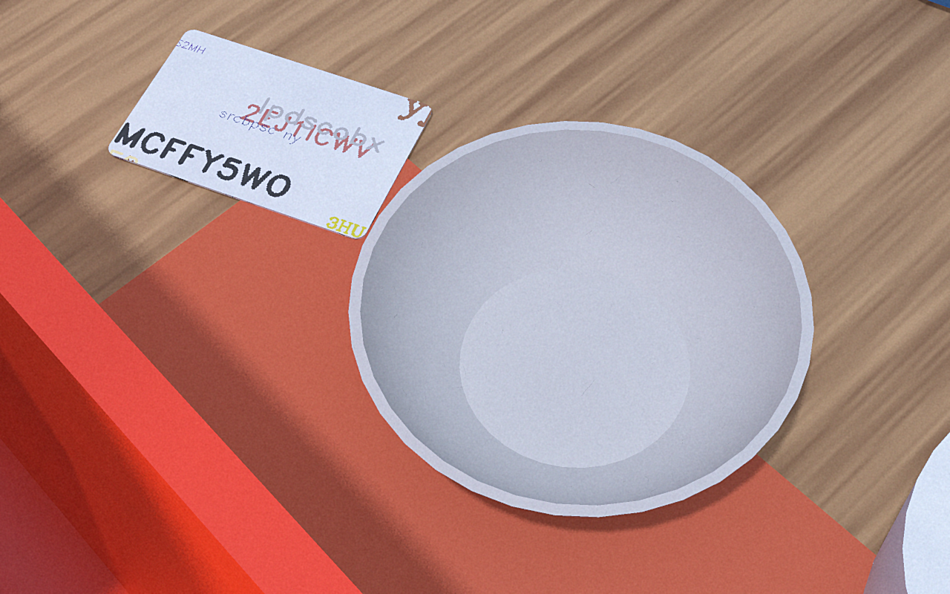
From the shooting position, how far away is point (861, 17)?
1.663 ft

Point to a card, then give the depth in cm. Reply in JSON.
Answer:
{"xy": [272, 133], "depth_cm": 48.0}

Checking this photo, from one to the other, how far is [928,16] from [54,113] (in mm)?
280

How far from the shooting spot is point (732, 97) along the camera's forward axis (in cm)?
49.0

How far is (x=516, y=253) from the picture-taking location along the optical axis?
0.447 metres

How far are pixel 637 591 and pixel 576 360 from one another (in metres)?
0.067

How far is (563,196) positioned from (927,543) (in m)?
0.146

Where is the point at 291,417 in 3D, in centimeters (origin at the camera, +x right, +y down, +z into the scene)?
(-5.0, 3.3, 42.9)

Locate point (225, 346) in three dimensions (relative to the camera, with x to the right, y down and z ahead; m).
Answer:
(-0.070, 0.014, 0.441)

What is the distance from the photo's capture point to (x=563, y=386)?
16.88 inches

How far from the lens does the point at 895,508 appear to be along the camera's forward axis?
415 millimetres

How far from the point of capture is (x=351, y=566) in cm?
40.5

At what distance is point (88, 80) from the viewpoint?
0.495 meters

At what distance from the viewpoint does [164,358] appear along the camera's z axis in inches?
17.27

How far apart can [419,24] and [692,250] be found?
0.421 feet

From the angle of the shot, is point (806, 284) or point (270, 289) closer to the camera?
point (806, 284)

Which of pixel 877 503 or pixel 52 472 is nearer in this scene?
pixel 52 472

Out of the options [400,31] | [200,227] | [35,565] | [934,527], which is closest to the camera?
[934,527]
